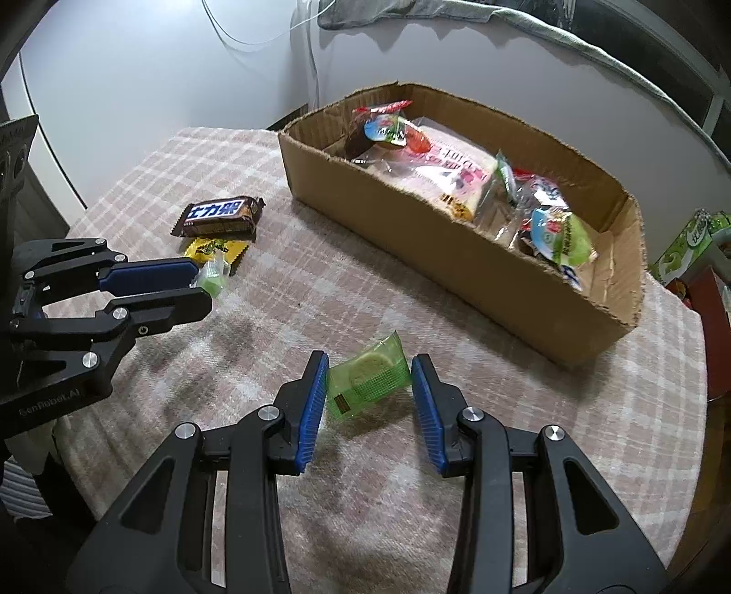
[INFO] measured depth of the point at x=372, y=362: 12 centimeters
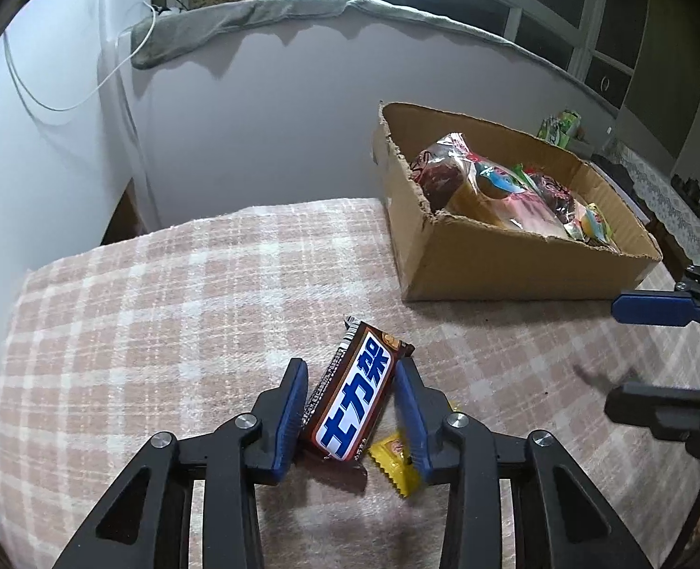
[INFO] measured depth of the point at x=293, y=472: 10 centimeters
